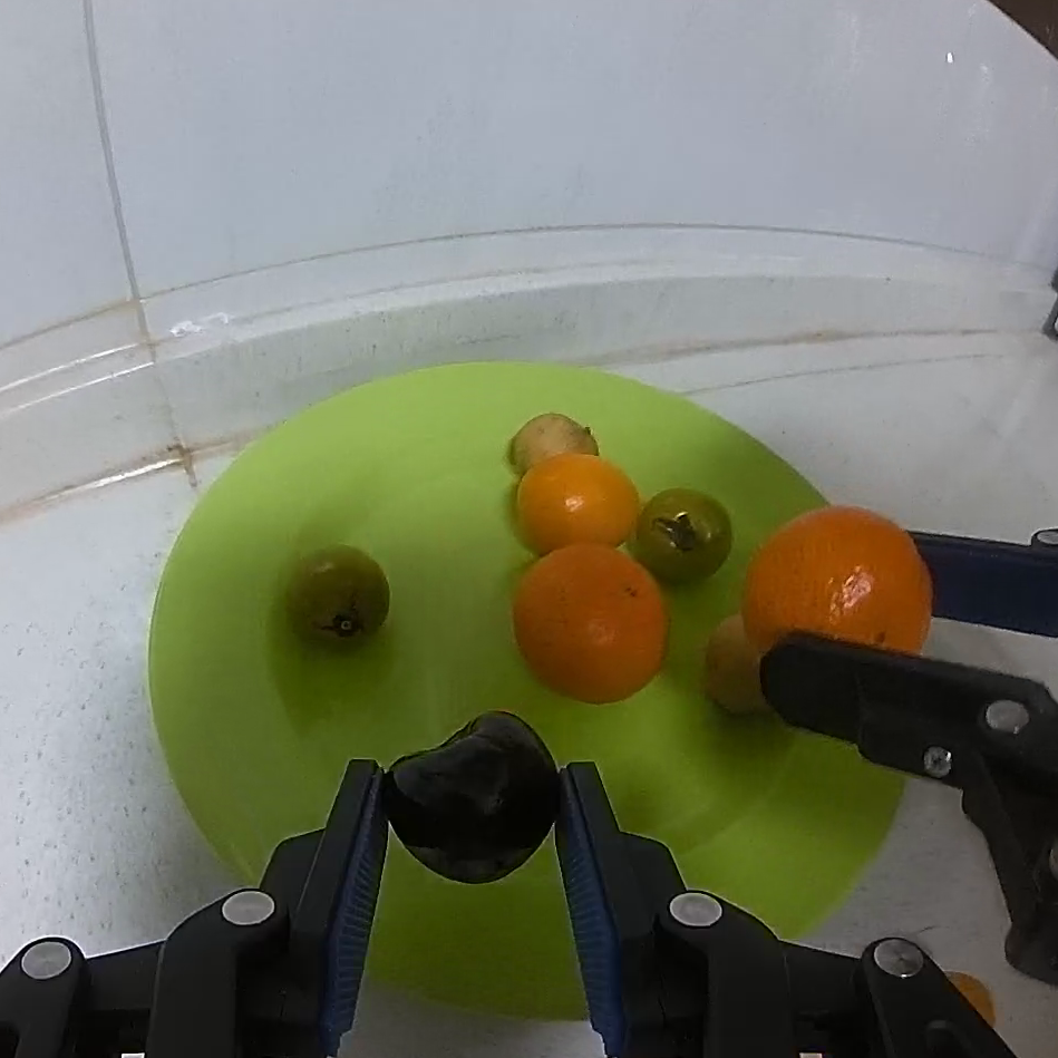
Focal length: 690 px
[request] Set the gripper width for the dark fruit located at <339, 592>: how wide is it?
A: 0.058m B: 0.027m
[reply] B: 0.027m
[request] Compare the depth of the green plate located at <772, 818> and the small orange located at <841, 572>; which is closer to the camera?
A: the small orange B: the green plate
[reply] A: the small orange
